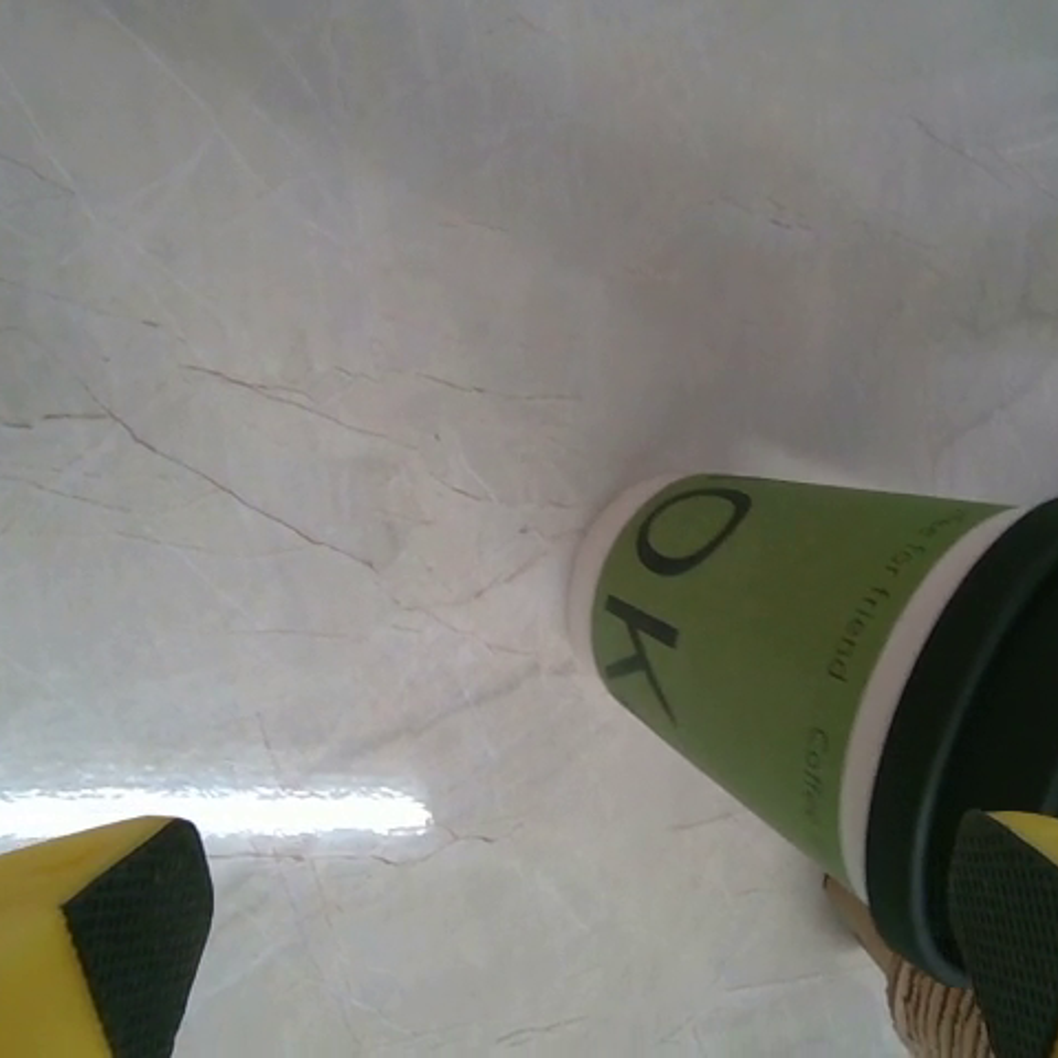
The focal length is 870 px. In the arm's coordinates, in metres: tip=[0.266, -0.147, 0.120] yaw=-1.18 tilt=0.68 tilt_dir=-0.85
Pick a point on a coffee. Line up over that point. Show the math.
Coffee: pixel (761, 664)
Where the gripper would land: (256, 609)
Offset right in the image ≈ 0.066 m
Offset up in the image ≈ -0.006 m
Image right, in the arm's axes = (cos(yaw), sin(yaw)) = (cos(-1.18), sin(-1.18)) = (0.381, -0.925)
Image up, in the arm's axes = (-sin(yaw), cos(yaw)) = (0.925, 0.381)
Move = offset right × image right + offset up × image up = 0.066 × (0.381, -0.925) + (-0.006) × (0.925, 0.381) = (0.020, -0.063) m
New position = tip + move = (0.266, -0.147) + (0.020, -0.063) = (0.286, -0.210) m
Length of the move = √(0.020² + (-0.063)²) = 0.066 m
Already lined up (within 0.02 m)? 0.066 ≥ 0.02, so no
